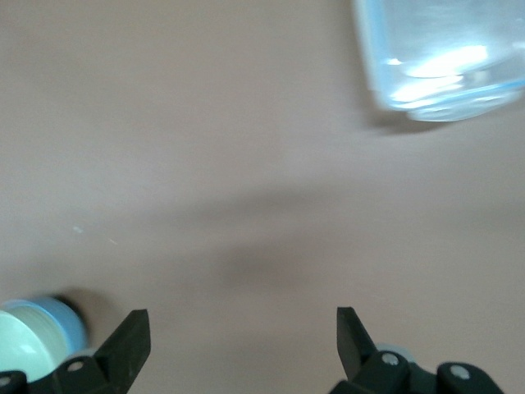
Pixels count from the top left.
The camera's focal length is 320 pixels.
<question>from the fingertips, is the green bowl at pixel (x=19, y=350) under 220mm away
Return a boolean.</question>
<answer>false</answer>
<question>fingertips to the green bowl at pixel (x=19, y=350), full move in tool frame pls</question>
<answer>302mm to the left; 162mm down; 227mm forward</answer>
